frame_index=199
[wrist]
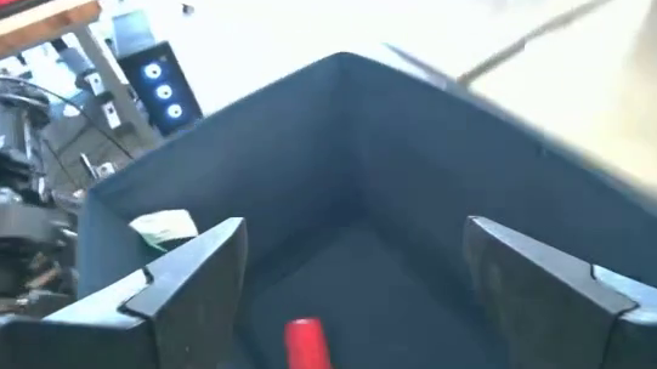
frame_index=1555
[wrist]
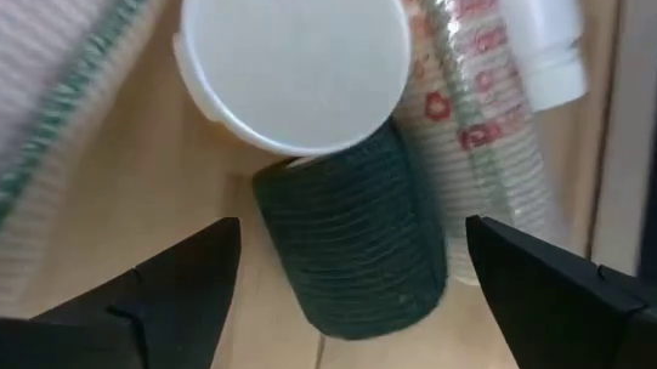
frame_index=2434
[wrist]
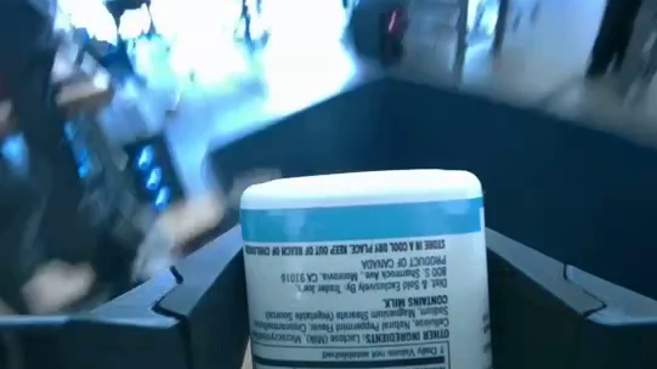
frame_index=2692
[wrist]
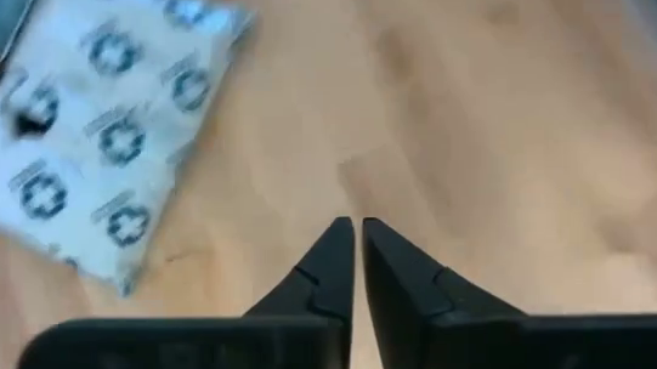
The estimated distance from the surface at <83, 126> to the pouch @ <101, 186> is 3.4 cm.
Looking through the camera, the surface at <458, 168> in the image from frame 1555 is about 12.6 cm away.
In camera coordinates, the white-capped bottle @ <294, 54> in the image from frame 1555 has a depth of 7.1 cm.
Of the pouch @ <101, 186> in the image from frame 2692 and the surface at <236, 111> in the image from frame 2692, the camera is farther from the surface at <236, 111> in the image from frame 2692.
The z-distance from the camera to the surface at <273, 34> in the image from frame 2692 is 25.3 cm.
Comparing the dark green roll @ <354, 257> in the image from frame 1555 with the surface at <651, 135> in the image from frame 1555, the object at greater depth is the surface at <651, 135> in the image from frame 1555.
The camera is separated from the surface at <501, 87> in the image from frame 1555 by 11.9 cm.
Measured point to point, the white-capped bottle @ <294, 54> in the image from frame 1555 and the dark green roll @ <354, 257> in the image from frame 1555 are 5.5 cm apart.
